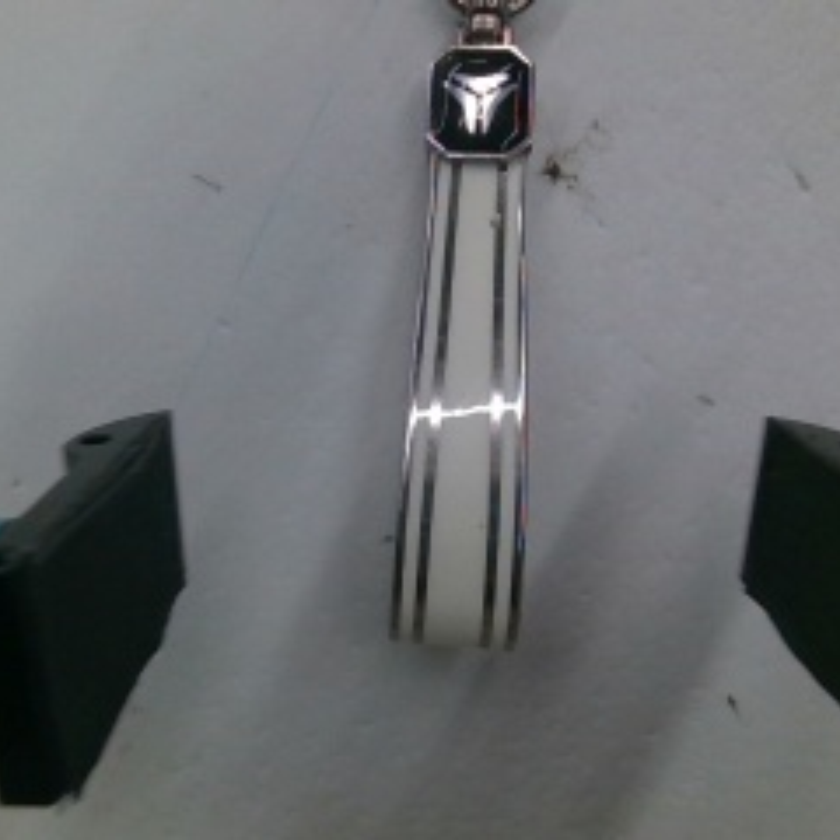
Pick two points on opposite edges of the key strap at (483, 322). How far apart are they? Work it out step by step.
Actual size ≈ 1.5 cm
Endpoints: (418, 319), (522, 325)
Size in pixels = √((522 − 418)² + (325 − 319)²) = 104 px
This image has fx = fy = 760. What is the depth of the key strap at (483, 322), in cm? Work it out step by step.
Depth = focal length × actual size ÷ size in pixels = 760 × 1.5 ÷ 104 = 11.0 cm
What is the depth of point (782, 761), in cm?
11.6
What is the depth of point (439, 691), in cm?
11.9
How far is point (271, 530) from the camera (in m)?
0.12
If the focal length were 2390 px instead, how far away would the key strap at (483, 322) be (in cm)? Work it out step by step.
Depth = focal length × actual size ÷ size in pixels = 2390 × 1.5 ÷ 104 = 34.5 cm
